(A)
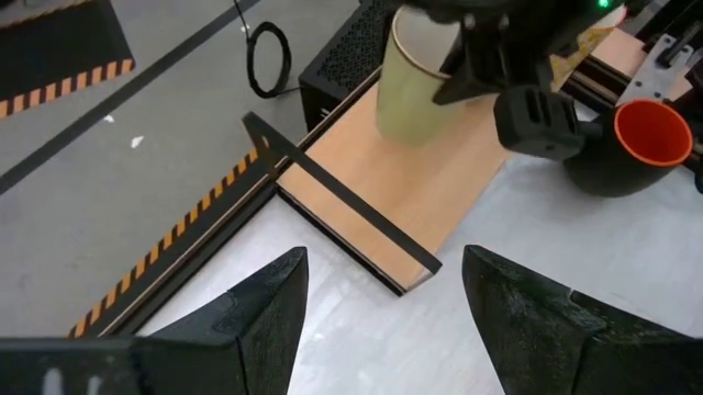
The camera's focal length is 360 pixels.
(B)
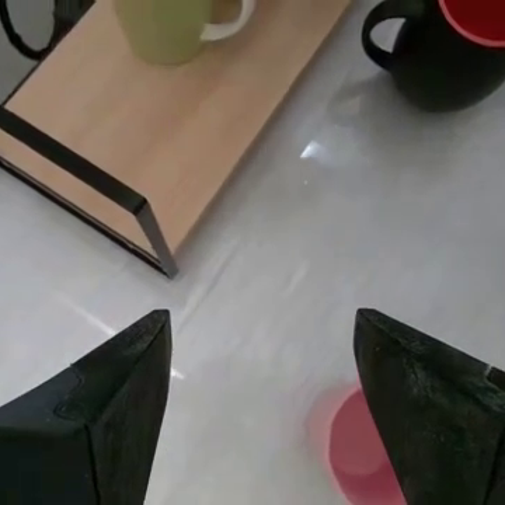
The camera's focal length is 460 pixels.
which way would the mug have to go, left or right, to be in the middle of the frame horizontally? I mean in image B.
left

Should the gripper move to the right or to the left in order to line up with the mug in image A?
right

